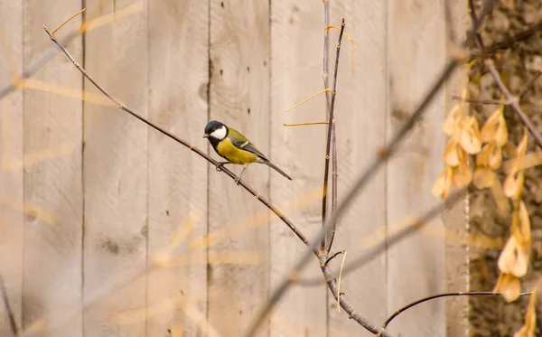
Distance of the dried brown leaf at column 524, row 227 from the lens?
0.8 m
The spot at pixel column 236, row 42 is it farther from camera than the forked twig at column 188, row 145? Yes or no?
yes
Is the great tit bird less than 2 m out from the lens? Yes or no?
yes
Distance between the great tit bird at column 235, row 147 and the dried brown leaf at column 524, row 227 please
0.6 m
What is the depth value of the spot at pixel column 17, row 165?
1.4 m
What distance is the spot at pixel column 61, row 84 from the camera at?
1.4 m
